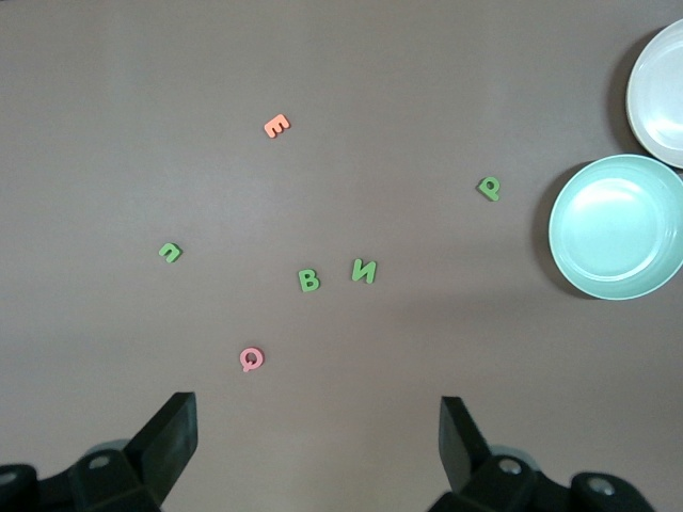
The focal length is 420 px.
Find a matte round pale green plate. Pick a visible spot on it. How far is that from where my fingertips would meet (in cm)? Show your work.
Where the fingertips would meet: pixel (318, 416), depth ≈ 16.4 cm
Matte round pale green plate: pixel (615, 232), depth ≈ 58.3 cm
Forward = object depth − fingertip depth = 58.3 − 16.4 = 41.9 cm
Right of the fingertips ≈ 39.5 cm
Down from the fingertips ≈ -10.3 cm
Straight-line distance = √(forward² + right² + down²) = √(41.9² + 39.5² + (-10.3)²) = 58.5 cm
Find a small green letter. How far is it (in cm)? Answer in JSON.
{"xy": [306, 276], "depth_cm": 59.8}
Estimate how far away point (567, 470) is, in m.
0.628
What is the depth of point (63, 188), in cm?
59.0
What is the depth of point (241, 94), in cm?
57.4
